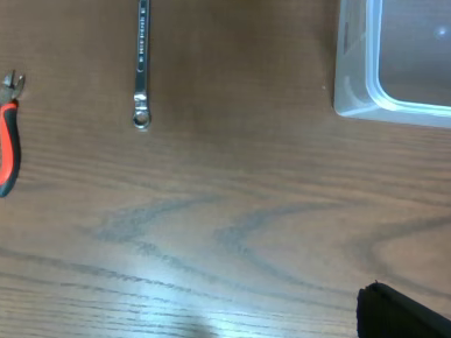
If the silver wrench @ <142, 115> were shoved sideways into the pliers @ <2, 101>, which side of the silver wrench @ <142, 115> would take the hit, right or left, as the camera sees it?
left
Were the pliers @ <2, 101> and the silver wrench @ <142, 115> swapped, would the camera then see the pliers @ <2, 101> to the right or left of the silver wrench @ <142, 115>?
right
